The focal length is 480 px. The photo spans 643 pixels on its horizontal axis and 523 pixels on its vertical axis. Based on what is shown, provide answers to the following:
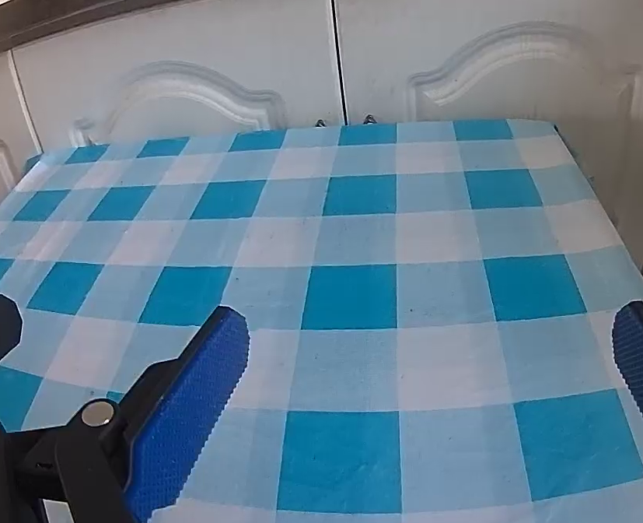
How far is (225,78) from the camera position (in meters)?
0.473

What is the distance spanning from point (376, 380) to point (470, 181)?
200mm

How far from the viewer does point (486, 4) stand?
1.294 ft

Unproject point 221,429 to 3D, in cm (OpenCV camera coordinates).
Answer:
(-5.5, 8.8, 23.7)

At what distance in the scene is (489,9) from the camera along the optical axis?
0.398m

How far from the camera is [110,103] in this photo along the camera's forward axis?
0.500 metres

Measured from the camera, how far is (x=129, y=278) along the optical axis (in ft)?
1.111

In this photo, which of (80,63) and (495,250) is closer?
(495,250)

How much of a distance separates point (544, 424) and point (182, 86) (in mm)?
463

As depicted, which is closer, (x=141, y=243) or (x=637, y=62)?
(x=141, y=243)

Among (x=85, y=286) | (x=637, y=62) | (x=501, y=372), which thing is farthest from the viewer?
(x=637, y=62)

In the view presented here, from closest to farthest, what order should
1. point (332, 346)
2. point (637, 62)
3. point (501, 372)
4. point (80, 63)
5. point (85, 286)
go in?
point (501, 372), point (332, 346), point (85, 286), point (637, 62), point (80, 63)

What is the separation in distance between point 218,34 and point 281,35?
0.066 metres

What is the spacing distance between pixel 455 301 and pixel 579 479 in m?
0.131

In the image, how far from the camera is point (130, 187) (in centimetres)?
44.1

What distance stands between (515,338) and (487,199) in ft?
0.452

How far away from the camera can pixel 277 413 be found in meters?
0.241

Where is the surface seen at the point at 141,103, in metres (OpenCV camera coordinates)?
(-0.212, -0.166, 0.498)

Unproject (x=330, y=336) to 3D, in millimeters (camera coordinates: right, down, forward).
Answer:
(4, 43, 276)

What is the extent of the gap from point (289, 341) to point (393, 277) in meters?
0.079

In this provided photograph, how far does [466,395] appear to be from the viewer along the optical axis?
230 mm

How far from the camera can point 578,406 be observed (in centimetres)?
20.8

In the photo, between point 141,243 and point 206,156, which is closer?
point 141,243
